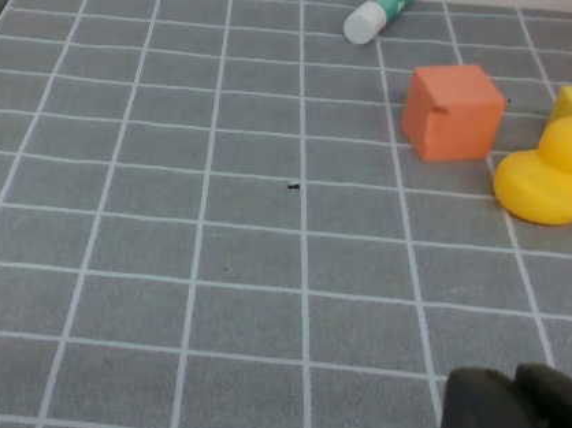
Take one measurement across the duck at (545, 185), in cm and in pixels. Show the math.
True size ≈ 5.0 cm
Opposite edges: (540, 222), (556, 120)
Apparent size = √((556 - 540)² + (222 - 120)²) = 103 px
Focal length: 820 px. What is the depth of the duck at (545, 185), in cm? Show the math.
Depth = focal length × true size / apparent size = 820 × 5.0 / 103 = 39.8 cm
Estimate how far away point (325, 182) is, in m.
0.426
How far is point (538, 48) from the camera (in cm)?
53.6
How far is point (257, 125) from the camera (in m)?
0.466
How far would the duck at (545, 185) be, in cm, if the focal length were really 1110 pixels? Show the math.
Depth = focal length × true size / apparent size = 1110 × 5.0 / 103 = 53.9 cm
